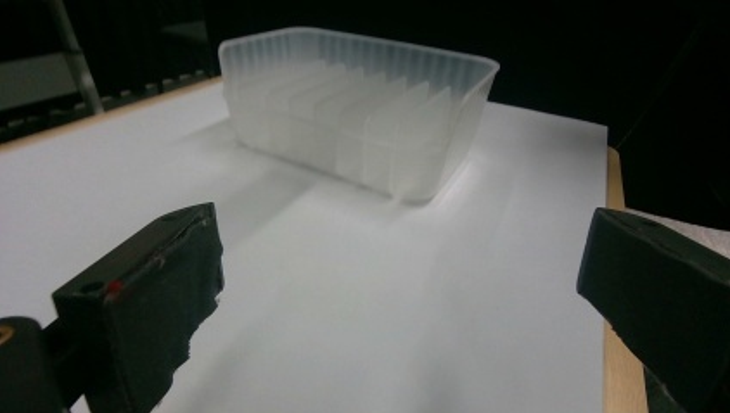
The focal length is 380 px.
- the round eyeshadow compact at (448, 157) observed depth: Not visible.
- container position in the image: (362, 111)
